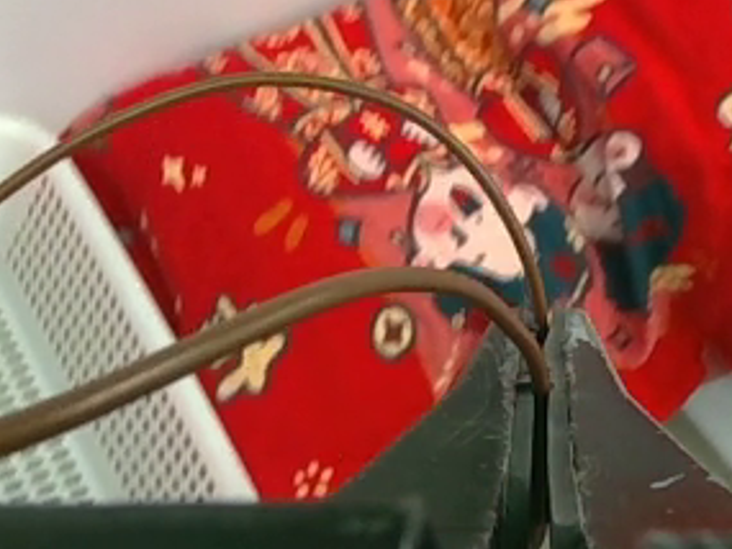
Q: The spot at pixel (x=674, y=311) and the spot at pixel (x=702, y=111): which of them is farther from the lens?
[1] the spot at pixel (x=702, y=111)
[2] the spot at pixel (x=674, y=311)
A: 2
Q: Q: distance between the spot at pixel (x=152, y=404) and the spot at pixel (x=674, y=311)?
[1] 0.401 m
[2] 0.250 m
A: 1
Q: So is the spot at pixel (x=47, y=188) further from the camera than 1.7 m, would you say?
[1] Yes
[2] No
A: 2
